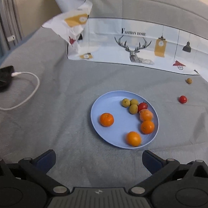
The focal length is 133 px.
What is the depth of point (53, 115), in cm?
36.5
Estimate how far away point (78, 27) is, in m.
0.509
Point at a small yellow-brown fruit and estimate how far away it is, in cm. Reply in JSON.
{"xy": [189, 81], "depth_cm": 49.5}
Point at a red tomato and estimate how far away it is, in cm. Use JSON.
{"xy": [142, 106], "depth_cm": 38.2}
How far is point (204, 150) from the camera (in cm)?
30.6
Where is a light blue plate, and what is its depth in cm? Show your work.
Location: (97, 114)
Opposite edges: (91, 107), (157, 132)
Apparent size = sqrt((157 - 91)^2 + (132 - 107)^2) = 71 px
Physical size ≈ 19.5 cm
Distance from the camera = focal length * physical size / apparent size = 133 * 19.5 / 71 = 36.5 cm
